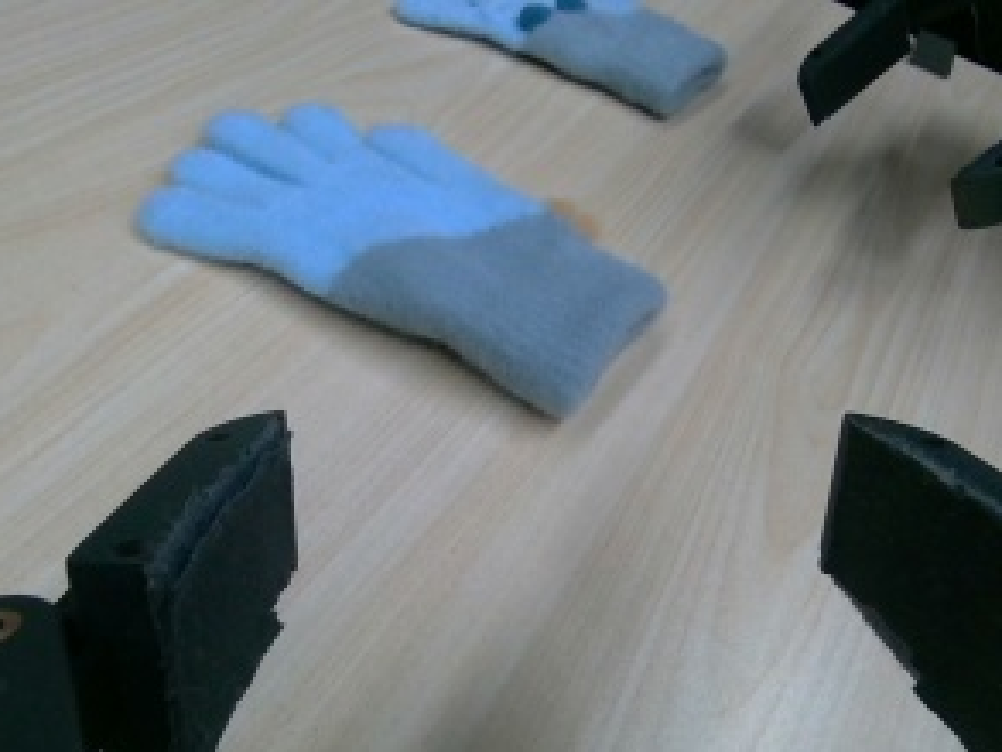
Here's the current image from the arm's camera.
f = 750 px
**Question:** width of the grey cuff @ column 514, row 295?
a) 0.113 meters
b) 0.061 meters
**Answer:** b)

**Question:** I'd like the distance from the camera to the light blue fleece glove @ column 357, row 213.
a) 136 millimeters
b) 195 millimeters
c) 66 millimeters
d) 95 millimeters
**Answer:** b)

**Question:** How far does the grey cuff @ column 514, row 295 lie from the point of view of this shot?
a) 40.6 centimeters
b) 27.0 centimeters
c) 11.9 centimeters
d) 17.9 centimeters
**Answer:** d)

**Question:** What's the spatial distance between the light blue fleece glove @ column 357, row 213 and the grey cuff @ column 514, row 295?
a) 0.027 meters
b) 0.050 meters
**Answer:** b)

